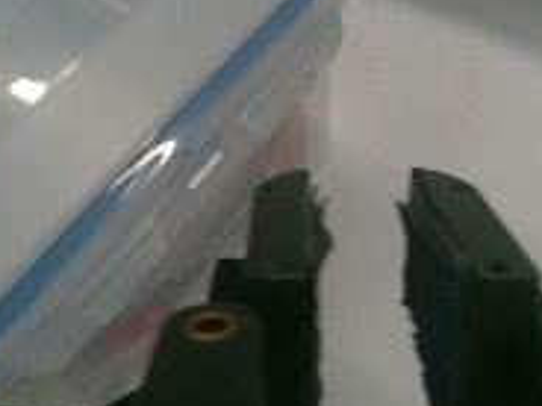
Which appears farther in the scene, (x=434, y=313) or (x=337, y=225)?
(x=337, y=225)

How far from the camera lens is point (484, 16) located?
0.203 meters

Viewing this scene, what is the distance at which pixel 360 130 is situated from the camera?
187mm

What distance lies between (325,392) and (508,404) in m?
0.081

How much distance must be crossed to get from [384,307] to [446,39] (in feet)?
0.303

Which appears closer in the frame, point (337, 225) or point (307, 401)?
point (307, 401)

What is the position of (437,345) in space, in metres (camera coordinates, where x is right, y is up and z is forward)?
(0.022, -0.019, 0.084)

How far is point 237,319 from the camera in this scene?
2.86 inches

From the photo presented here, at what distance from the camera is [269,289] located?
0.255 ft

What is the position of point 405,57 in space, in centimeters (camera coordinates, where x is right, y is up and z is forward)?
(4.3, 4.6, 19.9)

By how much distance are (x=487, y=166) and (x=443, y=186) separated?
89mm

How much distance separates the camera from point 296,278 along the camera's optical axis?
0.078 meters

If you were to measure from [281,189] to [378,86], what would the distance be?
0.102 meters

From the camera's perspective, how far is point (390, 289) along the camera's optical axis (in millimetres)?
163

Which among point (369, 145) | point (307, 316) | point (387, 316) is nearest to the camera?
point (307, 316)

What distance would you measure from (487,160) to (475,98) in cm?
2.2

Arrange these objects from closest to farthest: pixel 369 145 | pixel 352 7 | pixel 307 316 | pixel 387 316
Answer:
pixel 307 316, pixel 387 316, pixel 369 145, pixel 352 7

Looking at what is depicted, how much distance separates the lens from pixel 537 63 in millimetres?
192

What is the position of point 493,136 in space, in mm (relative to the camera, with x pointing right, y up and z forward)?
(64, 19, 181)

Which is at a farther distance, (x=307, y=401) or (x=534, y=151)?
(x=534, y=151)

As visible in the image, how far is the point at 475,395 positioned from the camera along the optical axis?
0.076 m

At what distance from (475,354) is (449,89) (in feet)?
0.430

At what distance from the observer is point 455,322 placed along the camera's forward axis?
0.077 meters
